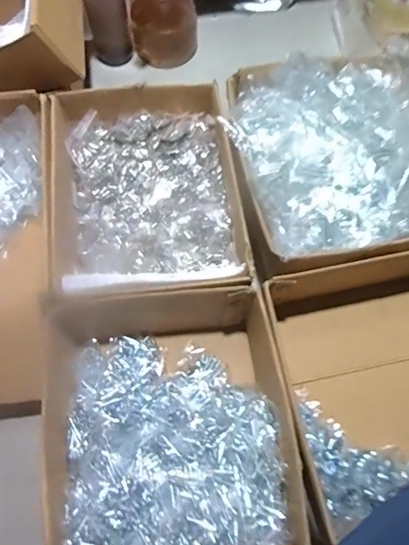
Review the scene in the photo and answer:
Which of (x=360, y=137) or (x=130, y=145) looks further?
(x=130, y=145)

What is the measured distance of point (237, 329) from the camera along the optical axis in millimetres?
617

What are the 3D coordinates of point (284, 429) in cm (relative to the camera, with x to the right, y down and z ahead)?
(9.0, 17.6, 47.5)

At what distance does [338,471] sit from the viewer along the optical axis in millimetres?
475

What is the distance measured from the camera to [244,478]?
18.51 inches

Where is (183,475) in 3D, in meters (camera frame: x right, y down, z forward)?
(-0.024, 0.234, 0.487)

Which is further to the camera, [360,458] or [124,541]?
[360,458]

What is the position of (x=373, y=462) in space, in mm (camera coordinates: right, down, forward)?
(199, 223, 495)

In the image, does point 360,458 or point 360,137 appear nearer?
point 360,458

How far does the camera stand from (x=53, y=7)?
0.611m

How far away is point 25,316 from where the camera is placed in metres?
0.627

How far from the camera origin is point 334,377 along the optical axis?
23.49 inches

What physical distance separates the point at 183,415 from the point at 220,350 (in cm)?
11.0

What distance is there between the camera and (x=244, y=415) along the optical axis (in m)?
0.523

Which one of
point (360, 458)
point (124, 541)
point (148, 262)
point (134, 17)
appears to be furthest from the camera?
point (134, 17)

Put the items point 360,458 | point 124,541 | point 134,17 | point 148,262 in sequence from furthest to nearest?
point 134,17
point 148,262
point 360,458
point 124,541

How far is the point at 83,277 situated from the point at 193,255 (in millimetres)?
168

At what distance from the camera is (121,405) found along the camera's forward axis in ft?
1.766

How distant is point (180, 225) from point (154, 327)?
161 mm

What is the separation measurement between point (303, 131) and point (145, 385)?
40.1cm

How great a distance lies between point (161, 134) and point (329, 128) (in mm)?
252

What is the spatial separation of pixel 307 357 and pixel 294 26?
63.6cm

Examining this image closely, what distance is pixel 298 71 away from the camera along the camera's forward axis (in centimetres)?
61.9
